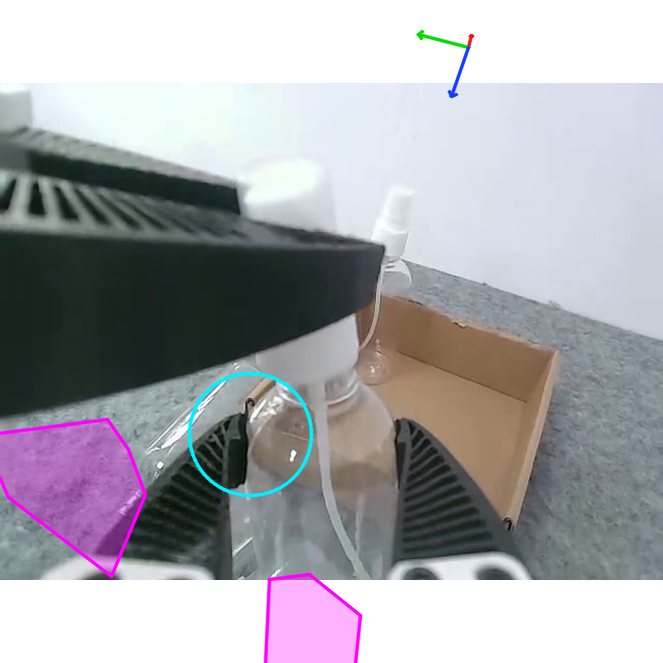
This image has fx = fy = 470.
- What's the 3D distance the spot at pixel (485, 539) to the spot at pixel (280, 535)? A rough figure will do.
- 6 cm
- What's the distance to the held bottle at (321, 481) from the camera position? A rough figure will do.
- 12 cm
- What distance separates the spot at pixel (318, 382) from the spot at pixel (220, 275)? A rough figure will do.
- 5 cm
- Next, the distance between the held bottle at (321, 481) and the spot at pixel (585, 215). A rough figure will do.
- 41 cm
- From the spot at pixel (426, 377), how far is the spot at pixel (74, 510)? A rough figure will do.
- 25 cm
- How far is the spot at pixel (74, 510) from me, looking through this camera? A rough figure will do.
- 26 cm
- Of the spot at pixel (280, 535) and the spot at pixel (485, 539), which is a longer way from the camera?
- The spot at pixel (280, 535)
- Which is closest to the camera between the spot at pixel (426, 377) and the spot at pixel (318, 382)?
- The spot at pixel (318, 382)
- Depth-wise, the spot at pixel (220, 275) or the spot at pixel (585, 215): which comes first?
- The spot at pixel (220, 275)
